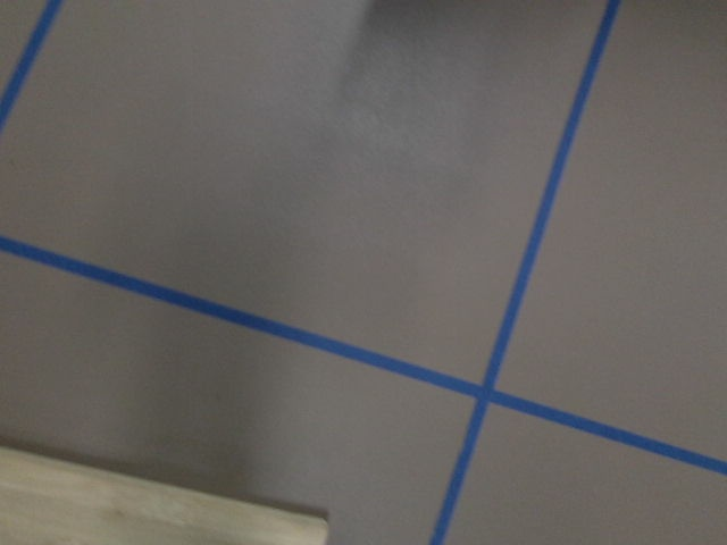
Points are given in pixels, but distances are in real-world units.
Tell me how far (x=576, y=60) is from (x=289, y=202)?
0.27 meters

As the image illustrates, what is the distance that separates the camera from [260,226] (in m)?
0.39

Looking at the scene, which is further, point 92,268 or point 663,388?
point 663,388

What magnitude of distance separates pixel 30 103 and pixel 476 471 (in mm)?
423

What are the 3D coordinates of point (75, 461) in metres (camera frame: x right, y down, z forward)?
(-0.198, 0.132, 0.360)

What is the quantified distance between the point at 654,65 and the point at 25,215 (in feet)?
1.67

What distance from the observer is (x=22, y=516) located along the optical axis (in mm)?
338

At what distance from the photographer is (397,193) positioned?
40.3 cm

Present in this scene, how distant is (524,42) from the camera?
42.8 centimetres

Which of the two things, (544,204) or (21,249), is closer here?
(21,249)

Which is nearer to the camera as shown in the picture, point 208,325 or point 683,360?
point 208,325

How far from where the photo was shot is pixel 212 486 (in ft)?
1.21

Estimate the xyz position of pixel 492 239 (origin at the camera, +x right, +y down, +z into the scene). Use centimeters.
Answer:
(10.1, -2.5, 41.0)

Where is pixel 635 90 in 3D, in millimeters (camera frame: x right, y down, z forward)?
(227, -151, 437)

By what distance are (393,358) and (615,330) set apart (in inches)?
7.10

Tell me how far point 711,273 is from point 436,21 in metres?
0.31

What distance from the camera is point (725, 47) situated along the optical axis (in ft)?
1.48

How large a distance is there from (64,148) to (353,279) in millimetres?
229

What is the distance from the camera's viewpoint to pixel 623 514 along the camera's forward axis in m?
0.41

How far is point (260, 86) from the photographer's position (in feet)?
1.30

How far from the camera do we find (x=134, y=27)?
1.275 ft
